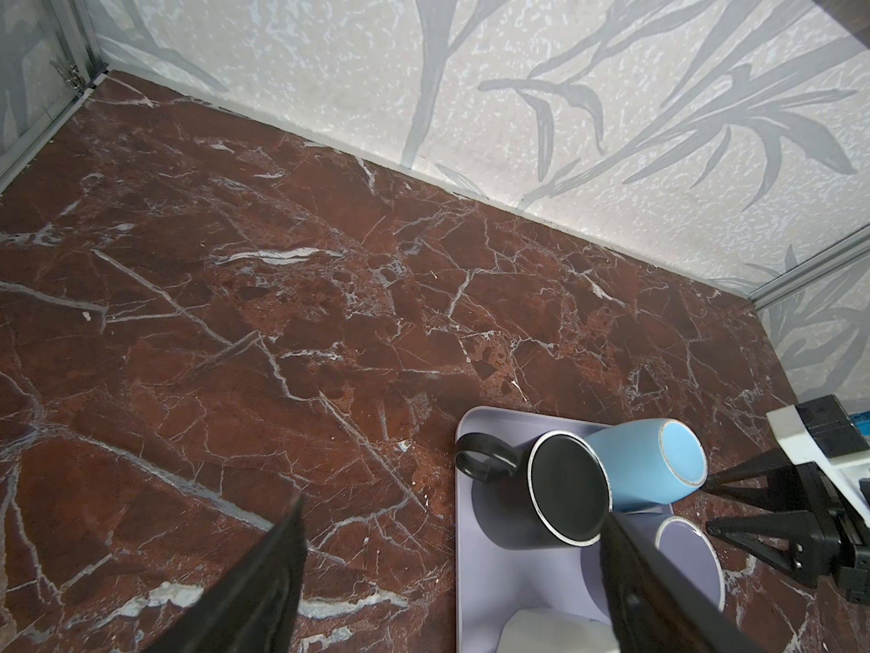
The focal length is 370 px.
(1) depth from camera for the light blue mug located at <648, 452>
Report lengths in centimetres.
Solution: 33.8 centimeters
(2) In which lateral direction, left or right, does the light blue mug located at <648, 452> sit relative to the gripper?
Solution: Right
